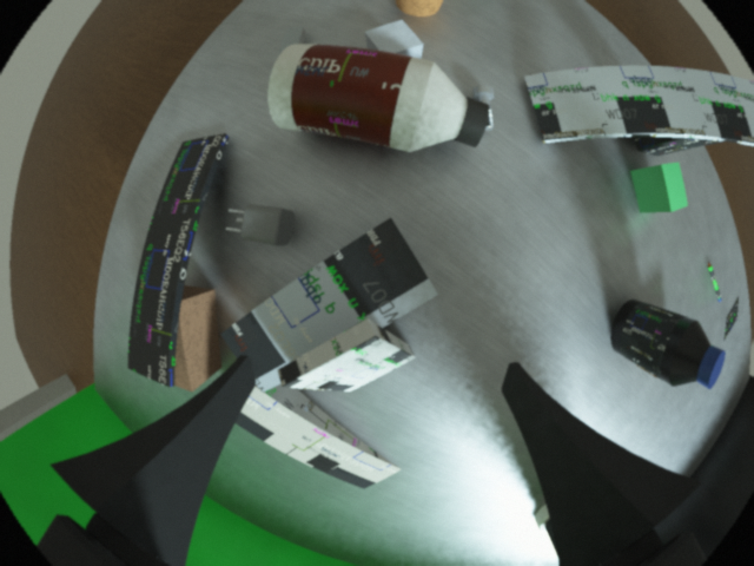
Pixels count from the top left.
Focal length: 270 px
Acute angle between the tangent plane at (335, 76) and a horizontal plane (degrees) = 13
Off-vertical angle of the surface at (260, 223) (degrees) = 90
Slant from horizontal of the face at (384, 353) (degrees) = 53
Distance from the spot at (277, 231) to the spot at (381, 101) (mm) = 96
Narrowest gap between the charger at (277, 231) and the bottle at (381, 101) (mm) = 52
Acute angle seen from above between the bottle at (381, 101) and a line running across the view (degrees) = 15
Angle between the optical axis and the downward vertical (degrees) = 10
